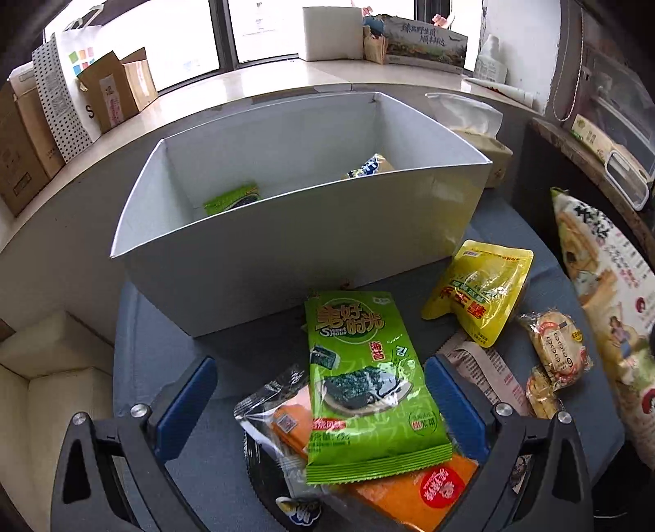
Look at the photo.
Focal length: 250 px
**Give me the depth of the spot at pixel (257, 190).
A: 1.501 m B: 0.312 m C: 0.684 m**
B

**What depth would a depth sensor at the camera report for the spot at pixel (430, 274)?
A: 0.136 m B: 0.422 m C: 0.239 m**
C

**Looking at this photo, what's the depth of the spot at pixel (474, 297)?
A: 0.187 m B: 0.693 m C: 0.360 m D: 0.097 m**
A

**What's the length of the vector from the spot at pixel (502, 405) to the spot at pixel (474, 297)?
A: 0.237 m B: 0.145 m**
B

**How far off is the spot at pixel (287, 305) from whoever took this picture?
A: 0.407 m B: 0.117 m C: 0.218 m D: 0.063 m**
C

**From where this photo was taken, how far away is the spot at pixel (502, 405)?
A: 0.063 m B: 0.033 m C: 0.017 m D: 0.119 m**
A

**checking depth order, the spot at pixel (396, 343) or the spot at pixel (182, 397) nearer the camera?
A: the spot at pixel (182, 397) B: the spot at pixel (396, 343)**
A

